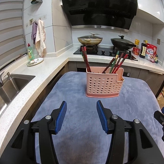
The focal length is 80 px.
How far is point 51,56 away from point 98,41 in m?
0.57

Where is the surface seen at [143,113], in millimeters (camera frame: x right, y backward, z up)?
(320, -280, -160)

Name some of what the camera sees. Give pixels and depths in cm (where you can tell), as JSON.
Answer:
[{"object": "blue-grey cloth", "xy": [81, 138], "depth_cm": 22.7}, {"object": "pink perforated utensil holder", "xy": [103, 84], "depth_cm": 34.3}, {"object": "white counter", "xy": [40, 72], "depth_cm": 52.4}, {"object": "steel sink", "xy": [1, 93]}, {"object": "plate", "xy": [35, 61], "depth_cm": 70.4}]

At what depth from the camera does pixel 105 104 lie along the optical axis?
35.8cm

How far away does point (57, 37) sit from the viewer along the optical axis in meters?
0.73

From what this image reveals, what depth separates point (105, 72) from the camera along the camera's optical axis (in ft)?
1.22

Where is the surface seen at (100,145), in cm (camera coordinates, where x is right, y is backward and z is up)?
(6.5, -20.1, -22.6)

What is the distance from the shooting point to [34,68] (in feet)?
1.95

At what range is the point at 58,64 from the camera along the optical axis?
60.9cm

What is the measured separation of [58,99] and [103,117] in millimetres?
342

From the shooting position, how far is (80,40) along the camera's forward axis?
843mm

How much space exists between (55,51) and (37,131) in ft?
2.68

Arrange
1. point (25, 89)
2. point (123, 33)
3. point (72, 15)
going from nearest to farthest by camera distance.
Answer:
point (25, 89)
point (72, 15)
point (123, 33)

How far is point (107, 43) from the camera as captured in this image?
109.1 cm

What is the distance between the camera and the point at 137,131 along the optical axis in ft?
0.16

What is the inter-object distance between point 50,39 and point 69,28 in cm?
50.2

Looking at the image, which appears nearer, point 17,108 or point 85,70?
point 17,108
